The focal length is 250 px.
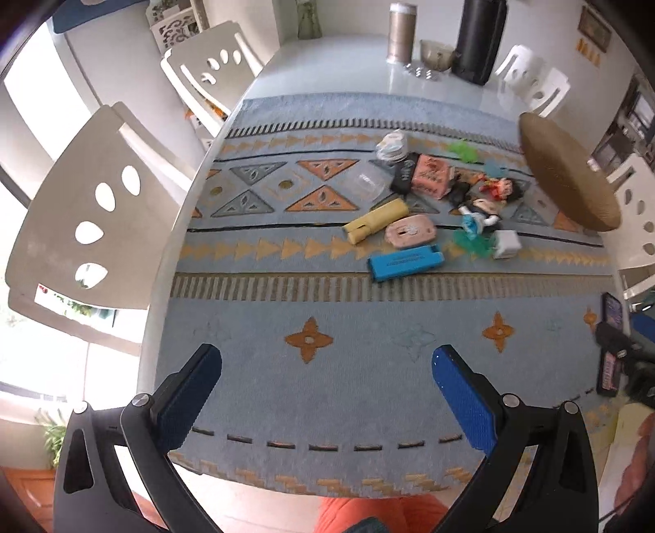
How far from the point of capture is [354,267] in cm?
25.1

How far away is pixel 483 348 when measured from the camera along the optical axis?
208 millimetres

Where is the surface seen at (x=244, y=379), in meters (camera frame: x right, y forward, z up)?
(-0.075, 0.212, -0.097)

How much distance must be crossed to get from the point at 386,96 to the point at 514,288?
40.3 cm

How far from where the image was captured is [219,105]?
0.526 m

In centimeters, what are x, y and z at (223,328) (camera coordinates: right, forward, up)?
(-10.1, 23.2, -5.4)

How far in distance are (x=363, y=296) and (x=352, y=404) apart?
0.102m

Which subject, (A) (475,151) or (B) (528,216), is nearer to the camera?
(B) (528,216)

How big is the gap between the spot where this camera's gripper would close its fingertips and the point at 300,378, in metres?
0.102

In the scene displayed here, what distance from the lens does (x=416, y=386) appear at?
20.1 cm

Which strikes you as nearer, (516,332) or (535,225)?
(516,332)

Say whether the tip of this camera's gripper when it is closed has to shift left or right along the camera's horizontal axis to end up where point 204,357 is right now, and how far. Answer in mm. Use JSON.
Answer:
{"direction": "left", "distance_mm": 50}

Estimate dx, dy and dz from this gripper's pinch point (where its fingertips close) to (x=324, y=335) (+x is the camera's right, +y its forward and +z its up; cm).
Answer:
(0.0, 9.5, -2.2)

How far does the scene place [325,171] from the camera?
1.005ft

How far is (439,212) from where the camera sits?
0.273m

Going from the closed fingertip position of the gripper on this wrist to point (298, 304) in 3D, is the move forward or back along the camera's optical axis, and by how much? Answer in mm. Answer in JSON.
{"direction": "forward", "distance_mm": 108}

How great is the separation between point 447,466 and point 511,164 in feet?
1.454

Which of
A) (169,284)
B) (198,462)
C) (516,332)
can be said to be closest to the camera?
(198,462)

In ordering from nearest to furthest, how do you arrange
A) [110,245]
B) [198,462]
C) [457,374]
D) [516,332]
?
[457,374], [198,462], [516,332], [110,245]

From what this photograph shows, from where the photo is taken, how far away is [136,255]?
0.317m

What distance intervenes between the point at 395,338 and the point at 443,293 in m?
0.069

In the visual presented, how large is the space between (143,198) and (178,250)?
0.553ft

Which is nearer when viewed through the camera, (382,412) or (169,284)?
(382,412)

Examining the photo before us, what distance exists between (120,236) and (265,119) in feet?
1.018

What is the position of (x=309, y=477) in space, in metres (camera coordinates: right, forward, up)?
(-0.014, 0.171, -0.182)

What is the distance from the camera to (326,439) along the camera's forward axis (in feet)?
0.613

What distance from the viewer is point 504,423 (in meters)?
0.053
